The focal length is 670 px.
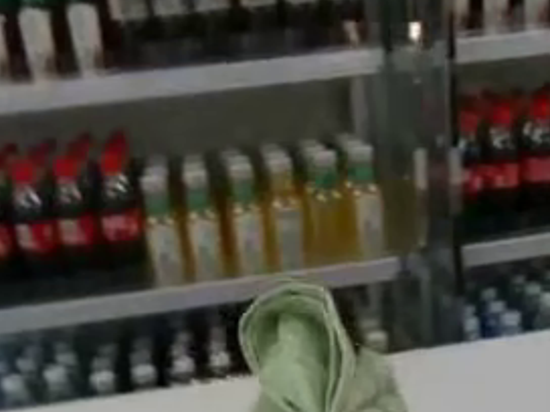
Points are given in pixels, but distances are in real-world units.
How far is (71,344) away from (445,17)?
0.900m

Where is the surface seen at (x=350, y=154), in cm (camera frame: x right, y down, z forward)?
(13.3, -8.8, 117.7)

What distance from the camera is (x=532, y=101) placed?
1.332 meters

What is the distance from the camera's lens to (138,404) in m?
0.607

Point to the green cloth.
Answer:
(302, 362)

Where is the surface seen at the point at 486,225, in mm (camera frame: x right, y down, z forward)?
(389, 36, 1222)

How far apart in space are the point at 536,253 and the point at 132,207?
0.731 metres

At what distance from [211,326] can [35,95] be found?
551 mm

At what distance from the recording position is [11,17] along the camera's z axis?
3.604 feet

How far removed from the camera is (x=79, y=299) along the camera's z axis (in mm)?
1130

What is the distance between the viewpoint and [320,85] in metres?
1.444

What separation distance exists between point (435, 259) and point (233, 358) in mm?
409

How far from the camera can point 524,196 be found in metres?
1.222

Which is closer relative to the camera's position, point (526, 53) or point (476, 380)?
point (476, 380)

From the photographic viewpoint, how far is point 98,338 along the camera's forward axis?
52.20 inches

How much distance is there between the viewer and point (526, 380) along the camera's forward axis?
57.6cm

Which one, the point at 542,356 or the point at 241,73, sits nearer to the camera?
the point at 542,356
